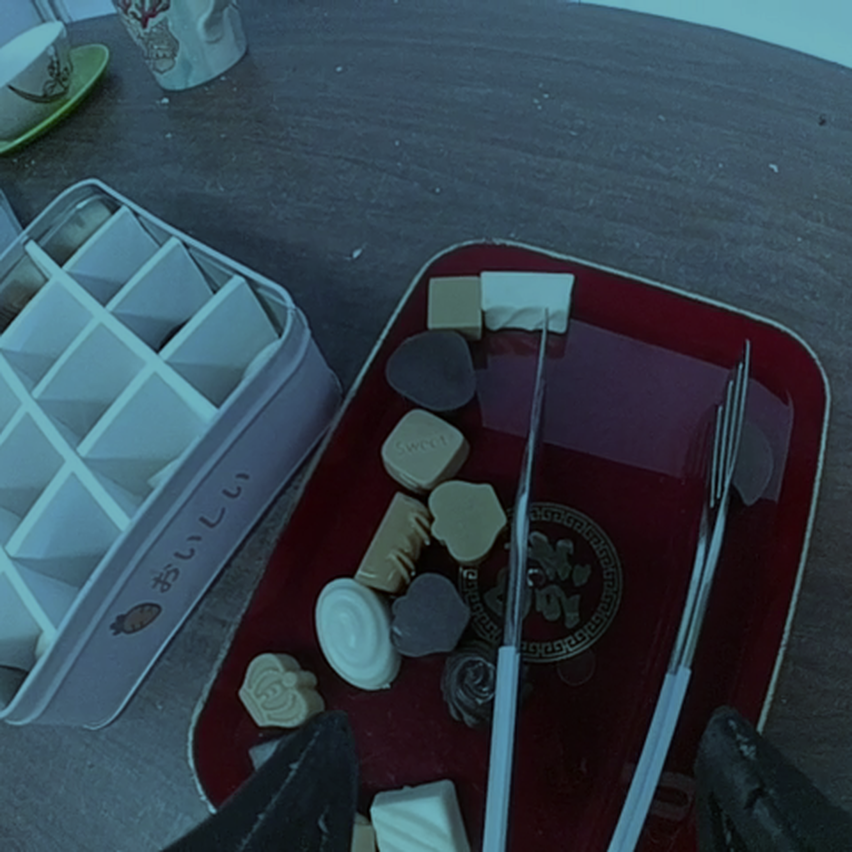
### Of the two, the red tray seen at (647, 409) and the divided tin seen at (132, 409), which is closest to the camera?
The divided tin

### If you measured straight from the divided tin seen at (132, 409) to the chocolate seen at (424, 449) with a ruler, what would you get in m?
0.107 m

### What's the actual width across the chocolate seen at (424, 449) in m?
0.027 m

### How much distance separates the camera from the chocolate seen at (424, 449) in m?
0.209 m

